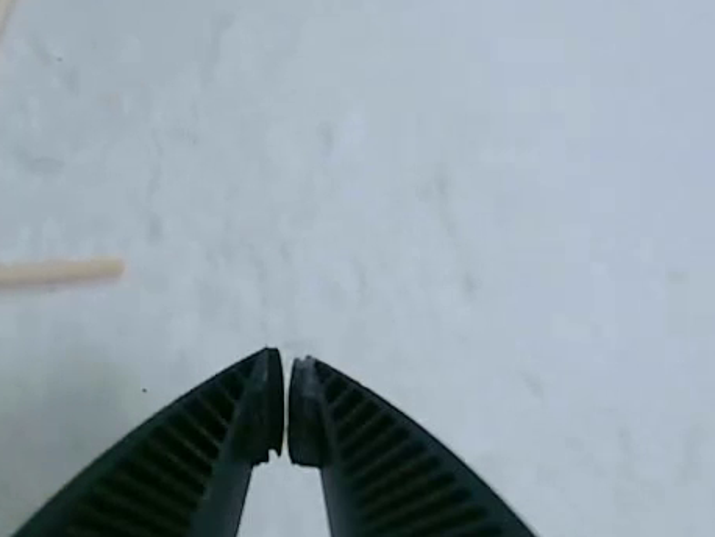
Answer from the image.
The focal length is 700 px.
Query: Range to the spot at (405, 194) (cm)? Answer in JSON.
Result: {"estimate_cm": 23.1}
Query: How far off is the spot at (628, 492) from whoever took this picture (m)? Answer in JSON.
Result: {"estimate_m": 0.200}
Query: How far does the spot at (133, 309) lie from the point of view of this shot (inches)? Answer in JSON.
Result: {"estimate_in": 8.1}
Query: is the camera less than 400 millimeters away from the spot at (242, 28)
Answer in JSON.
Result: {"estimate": true}
